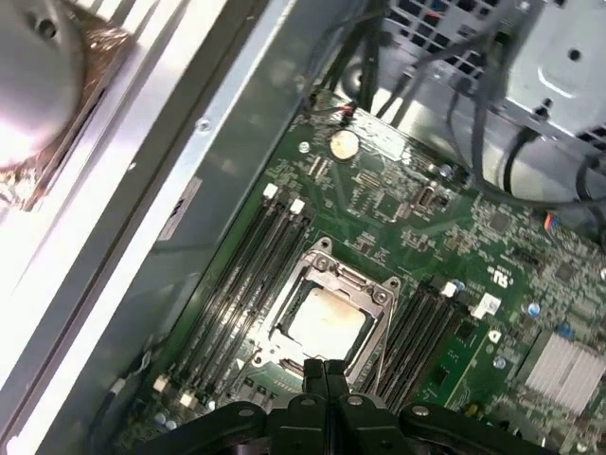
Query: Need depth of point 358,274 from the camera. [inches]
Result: 10.2in.
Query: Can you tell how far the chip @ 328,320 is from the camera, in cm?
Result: 25.5cm.
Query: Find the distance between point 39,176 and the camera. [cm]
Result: 28.0cm.
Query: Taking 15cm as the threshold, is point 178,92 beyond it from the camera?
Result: No.
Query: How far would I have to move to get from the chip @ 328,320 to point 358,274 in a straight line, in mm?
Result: 38mm.
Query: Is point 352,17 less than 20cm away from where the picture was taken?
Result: No.
